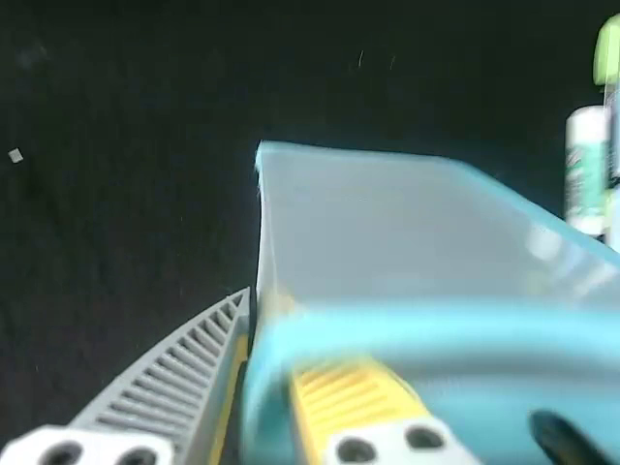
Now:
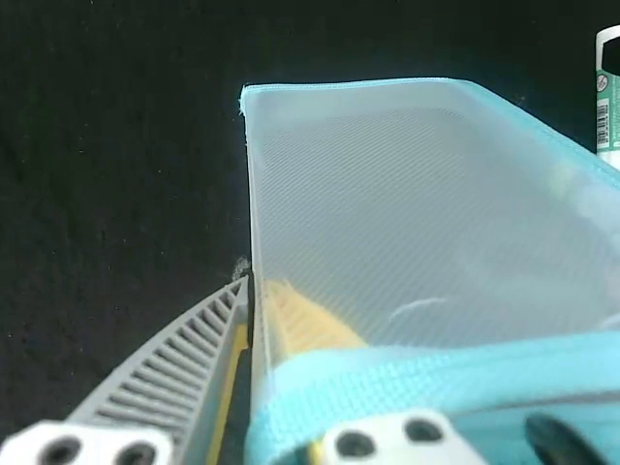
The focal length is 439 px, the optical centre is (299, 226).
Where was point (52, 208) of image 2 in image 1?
[83, 249]
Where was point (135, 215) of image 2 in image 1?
[159, 255]
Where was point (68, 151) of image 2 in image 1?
[99, 197]
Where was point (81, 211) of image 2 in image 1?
[110, 251]
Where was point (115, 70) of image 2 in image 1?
[143, 124]
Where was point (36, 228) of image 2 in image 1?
[68, 267]
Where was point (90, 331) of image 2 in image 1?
[116, 362]
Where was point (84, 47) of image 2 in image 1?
[115, 104]
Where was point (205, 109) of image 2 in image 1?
[224, 159]
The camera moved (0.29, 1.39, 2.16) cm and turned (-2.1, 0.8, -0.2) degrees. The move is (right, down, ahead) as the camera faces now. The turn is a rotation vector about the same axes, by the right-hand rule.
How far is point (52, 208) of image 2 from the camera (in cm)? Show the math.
In image 1: (83, 249)
Lens distortion: small
With the camera's turn undone = (83, 249) rotated by (2.1, -0.8, 0.2) degrees = (76, 232)
Disparity in x = 76 - 52 = 24 px
Pixels from centre = 76 - 299 = -223 px
Depth = (focal length · move right - pixels from centre · move ahead) / disparity = (439 · 0.29 - (-223) · 2.16) / 24 = (127.31 - (-481.68)) / 24 = 608.99 / 24 = 25.4 cm
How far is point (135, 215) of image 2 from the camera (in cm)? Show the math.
In image 1: (159, 255)
Lens distortion: small
With the camera's turn undone = (159, 255) rotated by (2.1, -0.8, 0.2) degrees = (152, 238)
Disparity in y = 238 - 215 = 23 px
Pixels from centre = 238 - 226 = 12 px
Depth = (focal length · move down - pixels from centre · move ahead) / disparity = (439 · 1.39 - 12 · 2.16) / 23 = (610.21 - 25.92) / 23 = 584.29 / 23 = 25.4 cm
